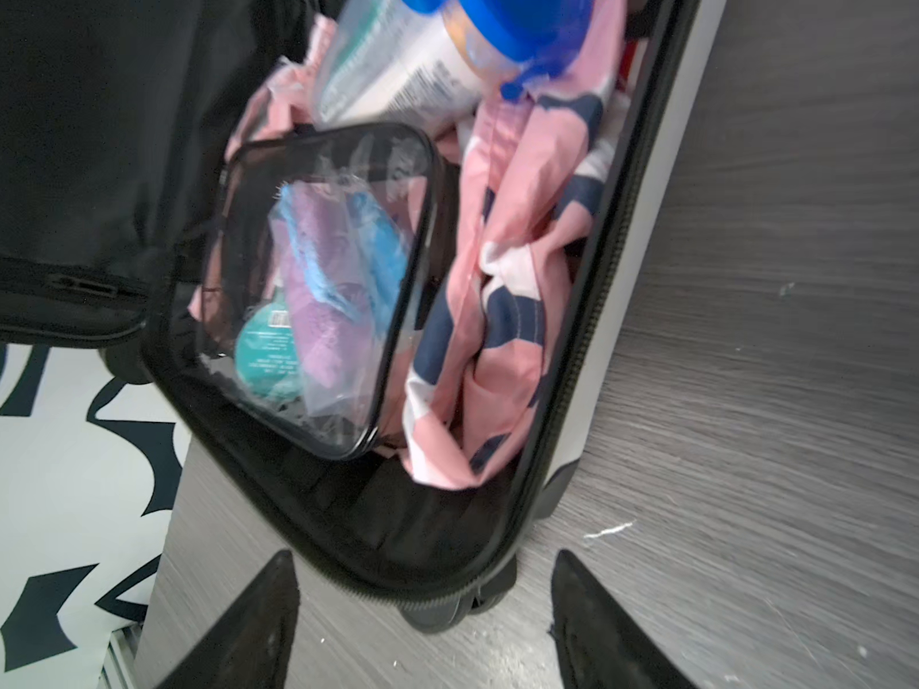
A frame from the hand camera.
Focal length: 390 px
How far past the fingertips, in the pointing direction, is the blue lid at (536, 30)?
About 10.7 centimeters.
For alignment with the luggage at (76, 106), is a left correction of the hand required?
Yes.
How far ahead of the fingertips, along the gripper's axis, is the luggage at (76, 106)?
About 25.8 centimeters.
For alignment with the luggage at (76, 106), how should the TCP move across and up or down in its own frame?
24.6 centimeters to the left, 10.7 centimeters up.
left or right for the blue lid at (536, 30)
Right.
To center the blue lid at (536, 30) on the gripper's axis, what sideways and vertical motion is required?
4.0 centimeters to the right, 11.9 centimeters up.
